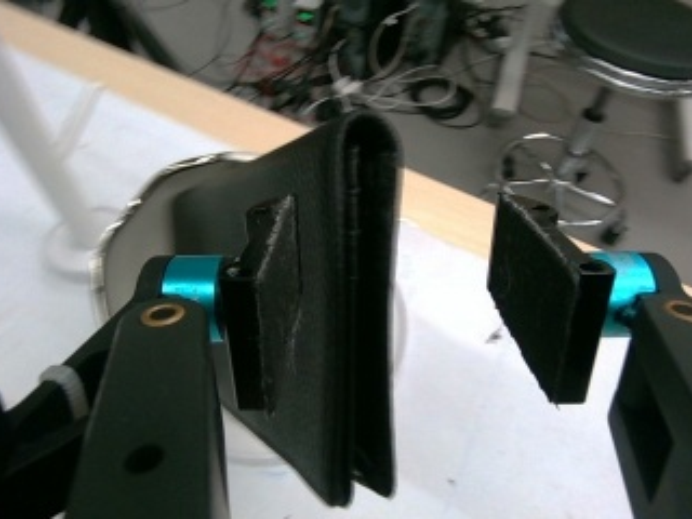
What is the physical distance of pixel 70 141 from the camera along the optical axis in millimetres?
402

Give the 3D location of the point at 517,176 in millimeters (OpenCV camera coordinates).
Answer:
(483, -234, 1303)

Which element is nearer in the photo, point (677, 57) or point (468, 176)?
point (677, 57)

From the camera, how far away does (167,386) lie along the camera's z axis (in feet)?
0.198

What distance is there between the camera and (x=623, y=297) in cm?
8.1

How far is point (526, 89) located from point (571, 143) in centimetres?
64.7

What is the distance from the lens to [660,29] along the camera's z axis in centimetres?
82.3

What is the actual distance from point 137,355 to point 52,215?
0.348 metres

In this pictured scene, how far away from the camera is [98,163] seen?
0.388 meters

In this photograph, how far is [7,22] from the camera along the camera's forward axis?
0.522 metres

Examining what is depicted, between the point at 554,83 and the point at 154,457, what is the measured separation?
1873 millimetres

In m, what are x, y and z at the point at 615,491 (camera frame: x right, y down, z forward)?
(0.150, 0.130, 0.256)

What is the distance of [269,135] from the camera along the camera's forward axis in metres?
0.431

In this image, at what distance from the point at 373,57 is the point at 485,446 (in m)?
1.493

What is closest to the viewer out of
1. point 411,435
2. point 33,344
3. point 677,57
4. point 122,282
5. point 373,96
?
point 122,282

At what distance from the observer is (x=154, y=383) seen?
0.060 m

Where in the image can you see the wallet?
(360, 314)

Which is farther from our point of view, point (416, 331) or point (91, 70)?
point (91, 70)
